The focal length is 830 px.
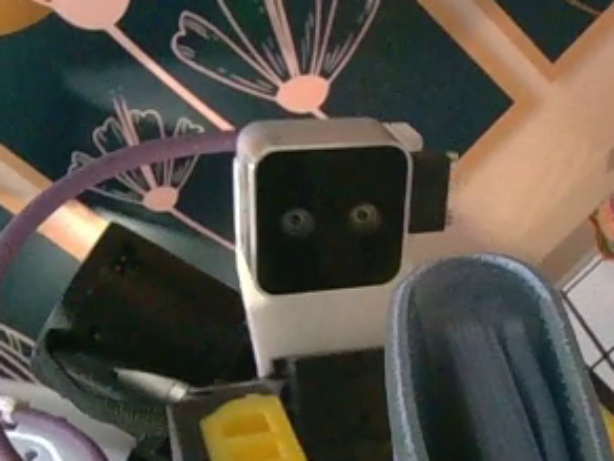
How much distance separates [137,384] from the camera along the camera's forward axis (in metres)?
0.295

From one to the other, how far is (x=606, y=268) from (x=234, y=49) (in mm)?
335

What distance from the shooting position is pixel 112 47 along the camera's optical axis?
0.672 m

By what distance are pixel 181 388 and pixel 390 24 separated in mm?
447

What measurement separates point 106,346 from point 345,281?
11.7 centimetres

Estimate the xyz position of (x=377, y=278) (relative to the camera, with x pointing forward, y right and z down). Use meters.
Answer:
(0.226, 0.020, 0.013)

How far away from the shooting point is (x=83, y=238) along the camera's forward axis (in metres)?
0.688

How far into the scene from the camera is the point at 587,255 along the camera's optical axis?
655 millimetres

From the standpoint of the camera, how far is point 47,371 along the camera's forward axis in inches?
11.85

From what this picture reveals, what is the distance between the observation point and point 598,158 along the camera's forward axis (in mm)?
704

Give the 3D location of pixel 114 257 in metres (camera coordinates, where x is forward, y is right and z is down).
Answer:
(0.321, -0.071, 0.011)

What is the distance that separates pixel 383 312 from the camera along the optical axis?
0.229 metres

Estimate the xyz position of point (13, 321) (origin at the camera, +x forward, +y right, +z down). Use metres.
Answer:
(0.711, -0.239, 0.076)

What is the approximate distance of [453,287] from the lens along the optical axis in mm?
121

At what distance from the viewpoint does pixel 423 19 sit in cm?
66.7

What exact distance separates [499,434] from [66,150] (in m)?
0.634
